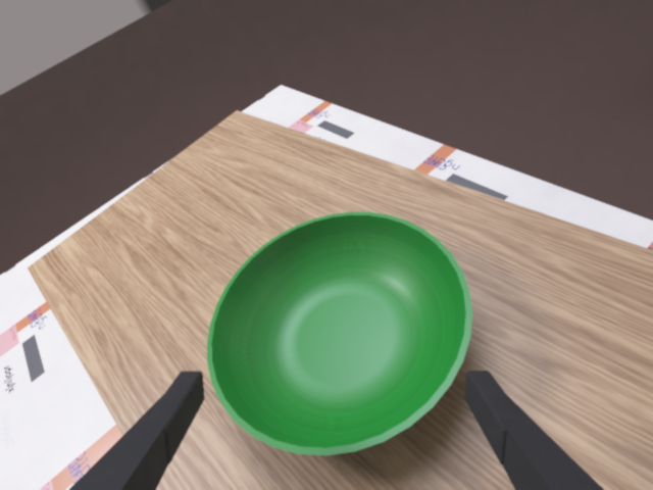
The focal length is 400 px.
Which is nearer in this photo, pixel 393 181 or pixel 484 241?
pixel 484 241

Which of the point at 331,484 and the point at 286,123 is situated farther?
the point at 286,123

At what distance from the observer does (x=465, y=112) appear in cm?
153.5

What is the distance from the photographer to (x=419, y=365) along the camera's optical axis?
0.216 meters

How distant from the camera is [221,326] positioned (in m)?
0.242

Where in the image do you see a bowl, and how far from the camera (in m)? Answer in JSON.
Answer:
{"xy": [339, 333], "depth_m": 0.249}

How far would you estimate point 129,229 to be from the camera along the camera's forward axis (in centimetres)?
39.1

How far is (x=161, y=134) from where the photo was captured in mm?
2144

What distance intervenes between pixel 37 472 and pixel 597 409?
31.9 cm

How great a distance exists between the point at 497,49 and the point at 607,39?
402 millimetres

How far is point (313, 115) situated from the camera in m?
0.434

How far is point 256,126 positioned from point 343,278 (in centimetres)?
25.4

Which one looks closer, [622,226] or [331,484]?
[331,484]

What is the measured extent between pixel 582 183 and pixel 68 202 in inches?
83.85

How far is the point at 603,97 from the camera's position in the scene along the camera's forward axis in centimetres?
137.7

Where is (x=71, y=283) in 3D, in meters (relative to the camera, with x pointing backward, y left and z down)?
(-0.362, 0.228, 0.034)

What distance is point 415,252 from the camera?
247 millimetres

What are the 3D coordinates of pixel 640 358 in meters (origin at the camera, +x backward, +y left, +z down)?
(-0.198, -0.154, 0.056)
